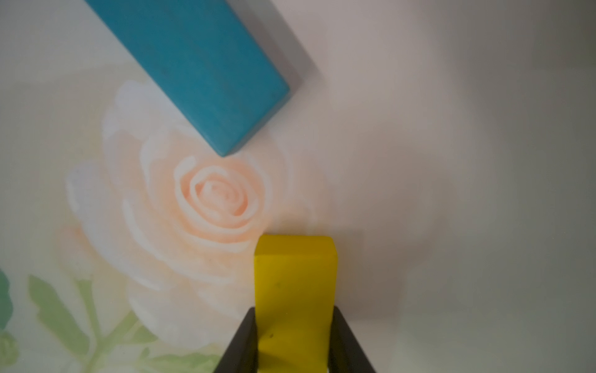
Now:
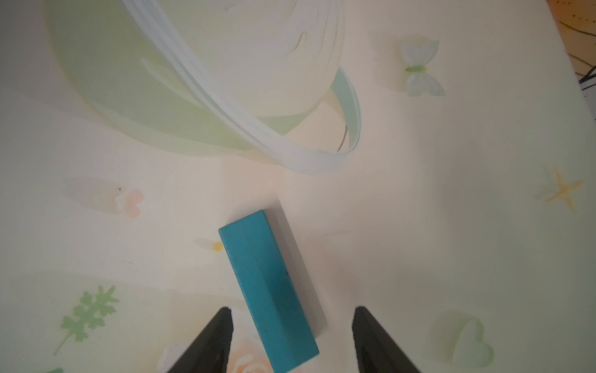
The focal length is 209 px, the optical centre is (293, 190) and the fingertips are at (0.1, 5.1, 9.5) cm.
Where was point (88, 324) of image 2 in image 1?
out of view
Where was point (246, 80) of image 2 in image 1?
out of view
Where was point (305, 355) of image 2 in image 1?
[263, 99]
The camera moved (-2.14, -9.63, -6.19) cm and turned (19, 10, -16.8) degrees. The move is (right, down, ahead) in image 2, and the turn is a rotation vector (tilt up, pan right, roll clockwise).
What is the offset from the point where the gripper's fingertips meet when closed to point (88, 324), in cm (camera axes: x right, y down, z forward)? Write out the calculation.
Match in image 1: out of view, so can't triangulate
Depth by eye ~ 12.9 cm
Right of the camera ~ -12.7 cm
Down from the camera ~ 7.7 cm
Offset = (right, down, depth) - fingertips = (-12.7, 7.7, 12.9) - (0.1, 5.1, 9.5) = (-12.8, 2.6, 3.4) cm
Would the fingertips close on that exact spot? no
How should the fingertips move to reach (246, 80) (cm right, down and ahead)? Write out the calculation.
Match in image 1: out of view, so can't triangulate
Depth by eye ~ 14.8 cm
Right of the camera ~ -3.3 cm
Down from the camera ~ -7.3 cm
Offset = (right, down, depth) - fingertips = (-3.3, -7.3, 14.8) - (0.1, 5.1, 9.5) = (-3.4, -12.4, 5.3) cm
Would the fingertips close on that exact spot? no
